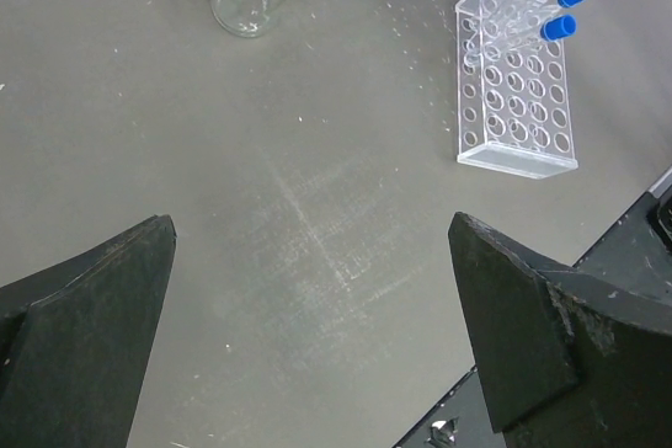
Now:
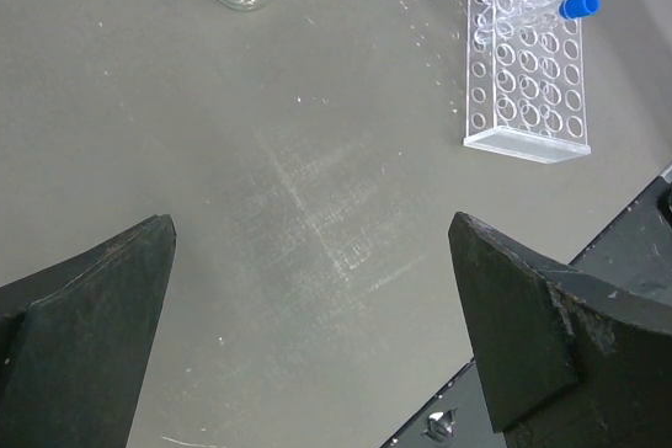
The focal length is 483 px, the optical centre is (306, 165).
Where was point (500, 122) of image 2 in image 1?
[490, 138]
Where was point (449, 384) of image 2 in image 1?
[451, 393]
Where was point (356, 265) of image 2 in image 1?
[357, 275]
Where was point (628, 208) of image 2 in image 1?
[618, 222]
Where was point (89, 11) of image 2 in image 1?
[105, 38]
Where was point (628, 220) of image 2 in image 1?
[619, 234]
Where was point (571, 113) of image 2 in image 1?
[558, 130]
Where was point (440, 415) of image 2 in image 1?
[442, 423]
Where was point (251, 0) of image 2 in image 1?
[254, 28]
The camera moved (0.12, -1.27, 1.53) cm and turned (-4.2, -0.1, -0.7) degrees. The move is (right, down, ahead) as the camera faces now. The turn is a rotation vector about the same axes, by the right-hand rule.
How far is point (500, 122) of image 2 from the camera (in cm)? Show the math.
In image 1: (490, 138)
Lens distortion: small
Corrected for the turn = (490, 138) rotated by (4.2, 0.1, 0.7) degrees = (493, 105)
Disparity in y = 105 - 122 = -17 px
Pixels from centre = 105 - 165 = -60 px
Depth = (focal length * move down - pixels from centre * move ahead) / disparity = (483 * (-1.27) - (-60) * 1.53) / (-17) = (-613.41 - (-91.8)) / (-17) = -521.61 / (-17) = 30.7 cm
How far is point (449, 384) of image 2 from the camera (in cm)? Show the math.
In image 1: (451, 393)
Lens distortion: small
Corrected for the turn = (451, 393) rotated by (4.2, 0.1, 0.7) degrees = (445, 353)
Disparity in y = 353 - 384 = -31 px
Pixels from centre = 353 - 165 = 188 px
Depth = (focal length * move down - pixels from centre * move ahead) / disparity = (483 * (-1.27) - 188 * 1.53) / (-31) = (-613.41 - 287.64) / (-31) = -901.05 / (-31) = 29.1 cm
